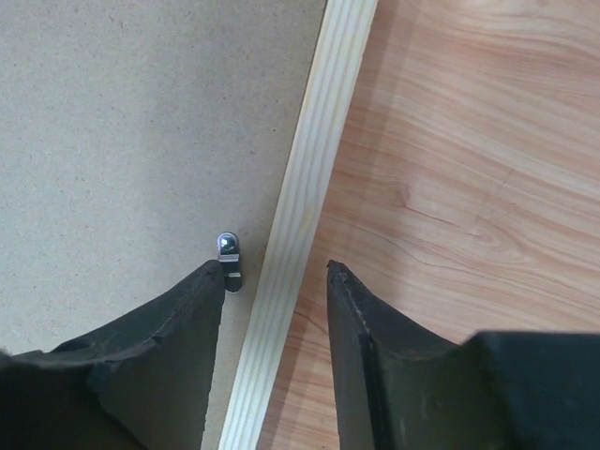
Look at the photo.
<question>how far away is the surface at 137,135 from the camera in this shot
Measure in centimeters.</question>
<answer>14.7 cm</answer>
<question>How far does the surface at 328,47 lie from the point of view of this shot? Measure in centimeters.</question>
<answer>12.6 cm</answer>
<question>please estimate depth for the surface at 565,109
Measure in centimeters.</question>
<answer>13.8 cm</answer>
<question>For the surface at 142,317 and the surface at 516,360, which is farther from the camera?</question>
<answer>the surface at 142,317</answer>
<question>Check whether the distance from the camera to the surface at 482,20 is below 6.4 cm.</question>
<answer>no</answer>
